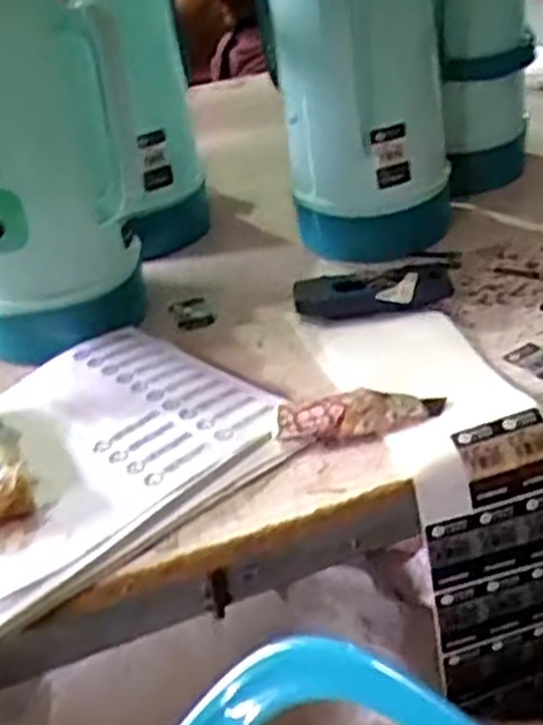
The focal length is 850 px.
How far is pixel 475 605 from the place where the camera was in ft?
1.901

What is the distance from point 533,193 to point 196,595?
1.896 ft

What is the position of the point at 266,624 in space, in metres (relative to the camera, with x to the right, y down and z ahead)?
(-0.003, 0.230, 0.753)

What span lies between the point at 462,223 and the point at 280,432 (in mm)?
376

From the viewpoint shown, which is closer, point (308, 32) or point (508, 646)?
point (508, 646)

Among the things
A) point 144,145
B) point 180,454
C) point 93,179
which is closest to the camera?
point 180,454

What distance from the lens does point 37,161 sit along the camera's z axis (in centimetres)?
63.4

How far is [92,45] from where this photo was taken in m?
0.606

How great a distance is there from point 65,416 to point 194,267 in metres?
0.277

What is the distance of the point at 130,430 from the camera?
0.599 m

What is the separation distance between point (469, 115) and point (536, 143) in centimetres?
29.3

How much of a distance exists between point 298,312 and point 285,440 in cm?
17.9

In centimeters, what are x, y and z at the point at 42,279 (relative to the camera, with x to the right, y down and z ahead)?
(-18.2, -6.6, 69.1)

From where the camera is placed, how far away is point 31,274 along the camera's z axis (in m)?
0.687

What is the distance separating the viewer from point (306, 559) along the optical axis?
1.772 ft

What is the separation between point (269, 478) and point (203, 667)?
283 millimetres

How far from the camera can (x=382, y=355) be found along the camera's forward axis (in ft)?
2.189

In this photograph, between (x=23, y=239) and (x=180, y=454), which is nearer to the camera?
(x=180, y=454)

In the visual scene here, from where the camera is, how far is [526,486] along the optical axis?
549 mm

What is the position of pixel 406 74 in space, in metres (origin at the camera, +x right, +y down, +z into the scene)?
(0.134, -0.286, 0.824)

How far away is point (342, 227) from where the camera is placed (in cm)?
82.7

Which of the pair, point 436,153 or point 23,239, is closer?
point 23,239

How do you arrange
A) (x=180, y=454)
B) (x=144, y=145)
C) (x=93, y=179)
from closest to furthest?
1. (x=180, y=454)
2. (x=93, y=179)
3. (x=144, y=145)
